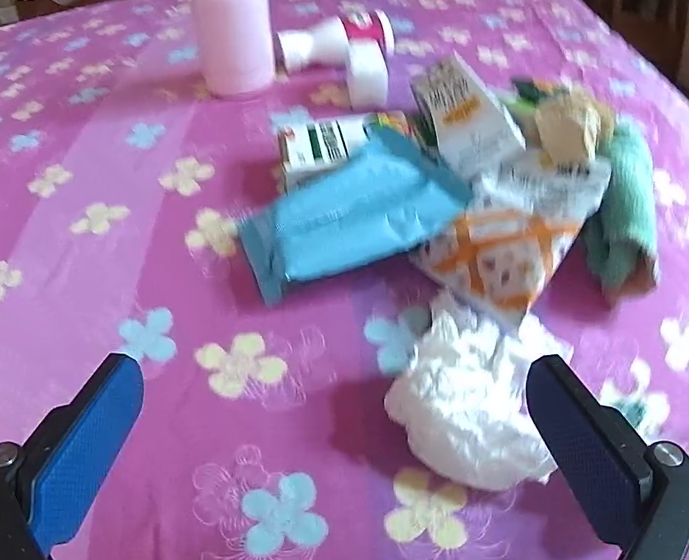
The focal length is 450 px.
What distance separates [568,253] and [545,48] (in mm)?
353

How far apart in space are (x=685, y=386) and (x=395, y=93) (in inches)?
13.00

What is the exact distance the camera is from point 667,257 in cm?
25.9

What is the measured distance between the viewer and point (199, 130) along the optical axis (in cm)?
34.5

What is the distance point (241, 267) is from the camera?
0.844ft

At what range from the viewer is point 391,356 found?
0.223 metres

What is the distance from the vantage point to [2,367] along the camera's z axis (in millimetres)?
208

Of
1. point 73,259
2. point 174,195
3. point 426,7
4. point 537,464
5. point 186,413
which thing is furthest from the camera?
point 426,7

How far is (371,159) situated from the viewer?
0.835ft

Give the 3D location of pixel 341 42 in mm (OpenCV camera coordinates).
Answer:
(-2, -221, 381)

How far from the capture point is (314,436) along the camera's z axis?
198mm

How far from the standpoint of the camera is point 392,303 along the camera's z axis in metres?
0.243

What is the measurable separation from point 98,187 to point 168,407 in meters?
0.195

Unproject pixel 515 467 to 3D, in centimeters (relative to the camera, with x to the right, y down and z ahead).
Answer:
(7.0, 7.9, 16.7)

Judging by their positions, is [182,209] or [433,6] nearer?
[182,209]

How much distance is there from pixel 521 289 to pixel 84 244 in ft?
0.879

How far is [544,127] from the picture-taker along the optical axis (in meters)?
0.255

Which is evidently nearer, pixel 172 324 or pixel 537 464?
pixel 537 464

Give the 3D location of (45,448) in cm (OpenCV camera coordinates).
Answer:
(-5.6, 3.4, 6.8)

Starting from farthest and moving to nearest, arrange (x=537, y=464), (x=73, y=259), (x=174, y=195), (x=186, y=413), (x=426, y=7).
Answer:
(x=426, y=7) > (x=174, y=195) > (x=73, y=259) > (x=186, y=413) > (x=537, y=464)

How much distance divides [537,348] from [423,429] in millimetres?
67

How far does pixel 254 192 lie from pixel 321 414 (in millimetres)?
161

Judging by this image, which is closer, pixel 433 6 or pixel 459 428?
pixel 459 428
